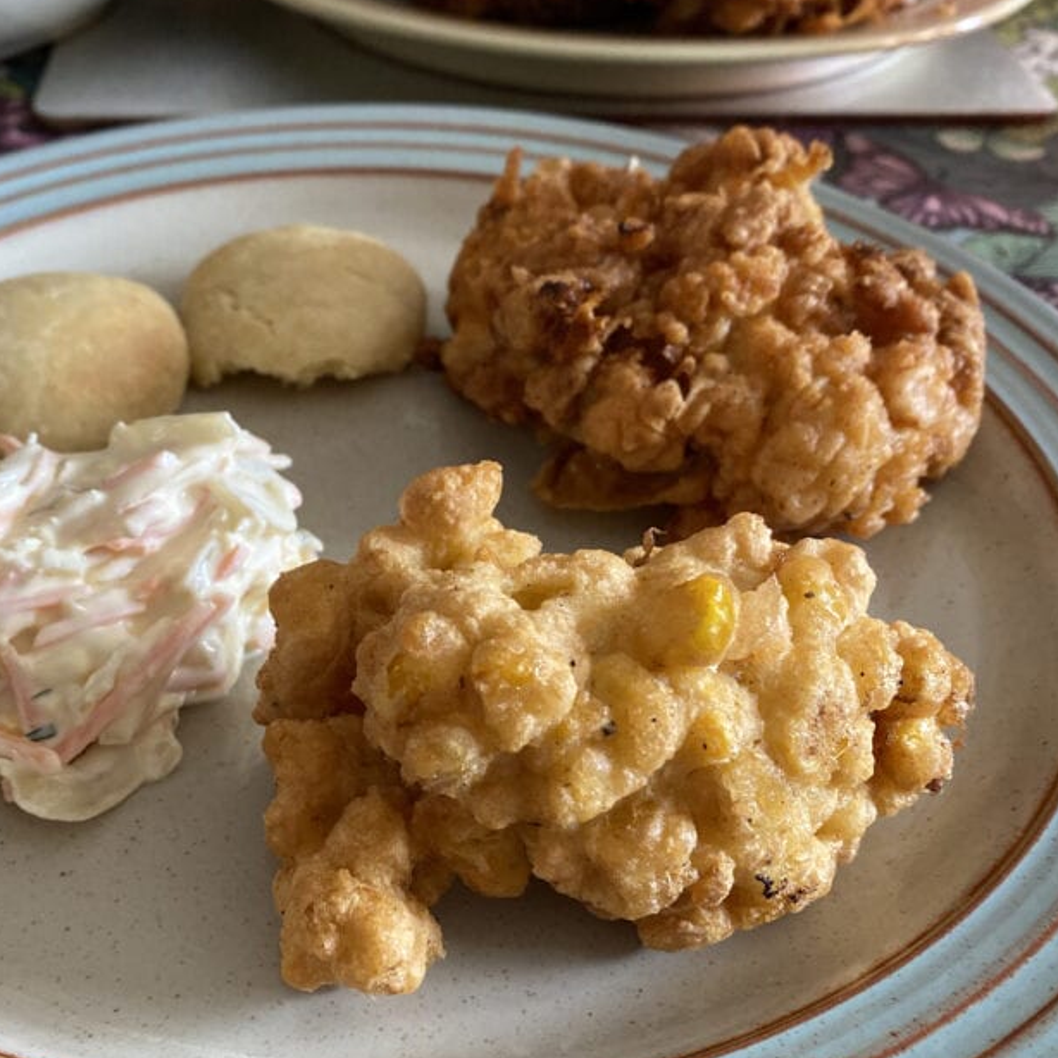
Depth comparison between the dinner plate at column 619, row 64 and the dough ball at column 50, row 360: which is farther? dinner plate
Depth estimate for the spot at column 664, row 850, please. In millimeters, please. 351
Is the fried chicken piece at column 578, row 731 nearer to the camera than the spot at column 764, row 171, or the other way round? fried chicken piece at column 578, row 731
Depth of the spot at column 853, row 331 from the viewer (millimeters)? 435
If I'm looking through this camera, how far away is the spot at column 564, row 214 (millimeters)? 459
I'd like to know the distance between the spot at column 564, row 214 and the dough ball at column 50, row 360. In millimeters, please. 109
